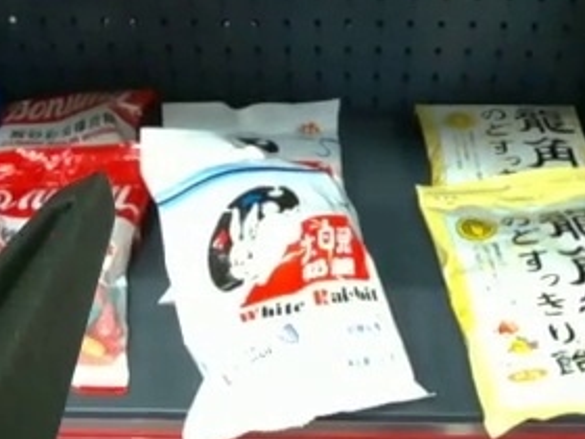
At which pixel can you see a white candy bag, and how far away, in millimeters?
(270, 262), 357 millimeters

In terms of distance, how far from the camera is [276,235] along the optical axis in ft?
1.176

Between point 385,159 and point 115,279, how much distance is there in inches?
7.58

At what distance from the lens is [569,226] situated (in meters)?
0.391

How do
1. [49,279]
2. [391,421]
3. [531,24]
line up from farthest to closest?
[531,24] → [391,421] → [49,279]

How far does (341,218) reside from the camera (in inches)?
14.39

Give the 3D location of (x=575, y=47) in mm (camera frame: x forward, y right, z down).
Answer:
(459, 192, -116)

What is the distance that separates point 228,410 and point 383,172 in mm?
206

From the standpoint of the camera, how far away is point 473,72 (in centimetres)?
47.8

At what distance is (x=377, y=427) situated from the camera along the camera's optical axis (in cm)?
33.3

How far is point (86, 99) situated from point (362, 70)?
7.54 inches

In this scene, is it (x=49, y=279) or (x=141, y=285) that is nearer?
(x=49, y=279)

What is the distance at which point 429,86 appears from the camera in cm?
49.0

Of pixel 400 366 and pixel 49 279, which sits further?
pixel 400 366

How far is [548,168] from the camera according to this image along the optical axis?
43.2cm

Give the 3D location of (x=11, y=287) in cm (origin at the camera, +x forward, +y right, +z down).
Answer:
(9.9, -3.9, 1.0)

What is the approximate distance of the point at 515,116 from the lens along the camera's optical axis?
0.466 metres

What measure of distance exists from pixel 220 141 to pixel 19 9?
190mm
